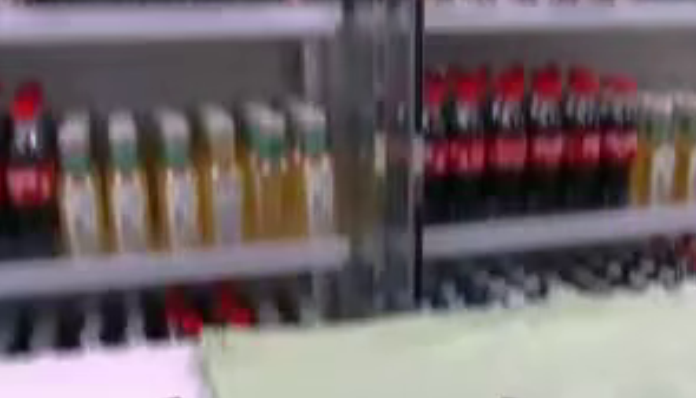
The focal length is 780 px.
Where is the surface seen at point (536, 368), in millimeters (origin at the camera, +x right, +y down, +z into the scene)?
(119, 108, 500)

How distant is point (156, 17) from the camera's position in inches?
32.96

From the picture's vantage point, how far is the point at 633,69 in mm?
1353

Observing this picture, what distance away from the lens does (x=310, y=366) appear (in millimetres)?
494

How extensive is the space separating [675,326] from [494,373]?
159mm

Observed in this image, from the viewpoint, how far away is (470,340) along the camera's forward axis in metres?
0.537

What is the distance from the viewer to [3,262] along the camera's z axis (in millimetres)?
809

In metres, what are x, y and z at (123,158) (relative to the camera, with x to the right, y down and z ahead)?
(-0.244, -0.043, 0.832)

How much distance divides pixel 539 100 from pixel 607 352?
529 millimetres

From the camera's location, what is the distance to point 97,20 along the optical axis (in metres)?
0.820

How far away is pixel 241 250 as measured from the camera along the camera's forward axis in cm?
87.6

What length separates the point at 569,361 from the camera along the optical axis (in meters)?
0.512

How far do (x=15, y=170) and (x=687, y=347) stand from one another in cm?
66.3

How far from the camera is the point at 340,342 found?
1.728 ft

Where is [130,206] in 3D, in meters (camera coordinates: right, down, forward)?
(-0.238, 0.008, 0.840)
